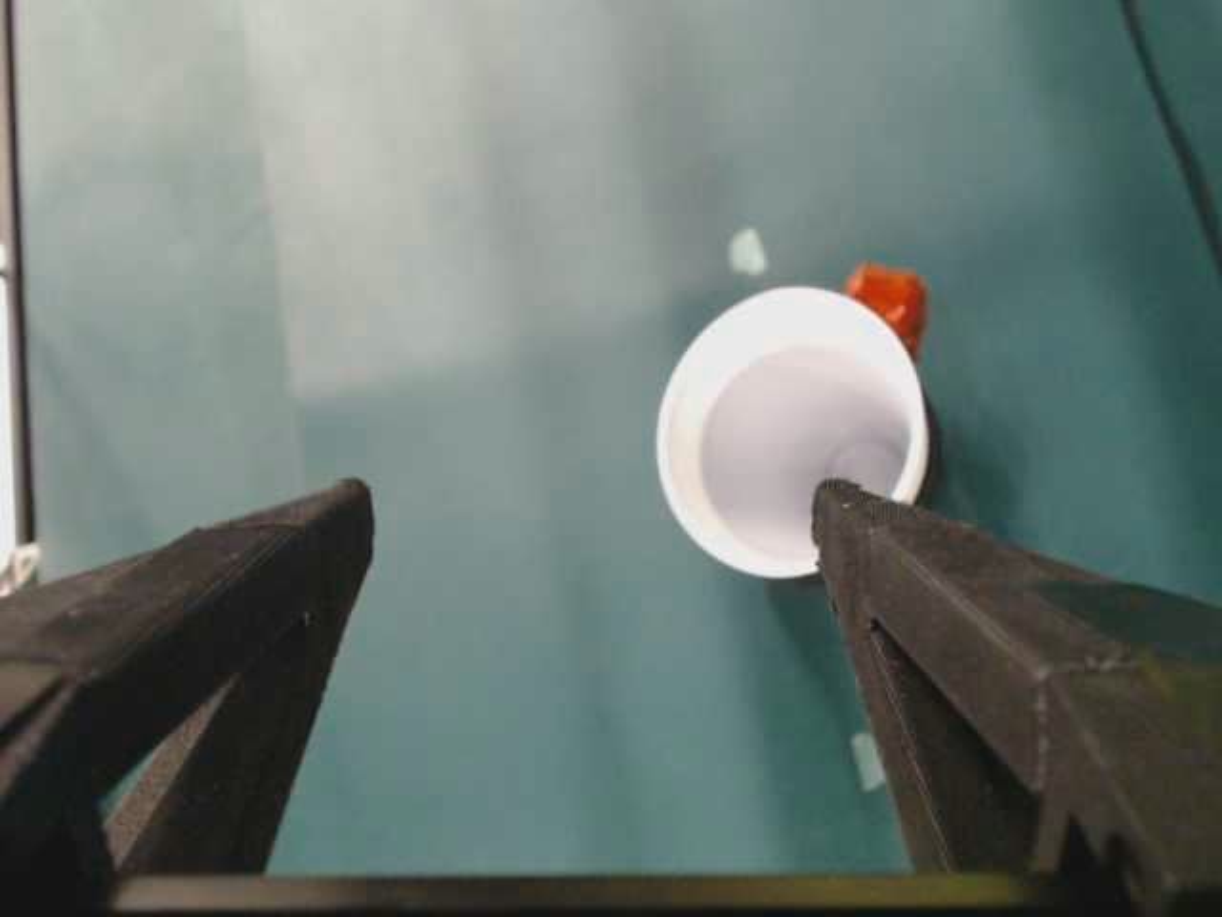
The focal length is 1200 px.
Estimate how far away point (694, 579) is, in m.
0.422
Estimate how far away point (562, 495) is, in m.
0.439
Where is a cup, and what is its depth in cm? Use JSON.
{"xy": [795, 432], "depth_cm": 39.6}
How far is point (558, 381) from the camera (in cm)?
44.9
